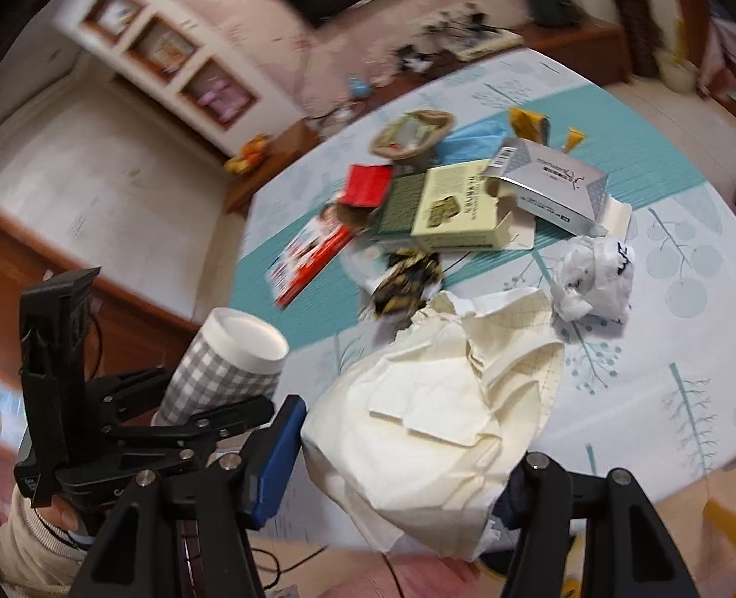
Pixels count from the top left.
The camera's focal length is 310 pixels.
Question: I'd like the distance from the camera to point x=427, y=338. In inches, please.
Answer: 4

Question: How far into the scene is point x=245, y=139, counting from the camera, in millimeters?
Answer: 1419

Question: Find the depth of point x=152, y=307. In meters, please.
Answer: 1.74

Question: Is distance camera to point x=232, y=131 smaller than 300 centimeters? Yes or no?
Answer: yes

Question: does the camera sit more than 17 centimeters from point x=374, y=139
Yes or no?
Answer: yes

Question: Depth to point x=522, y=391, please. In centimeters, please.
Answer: 7

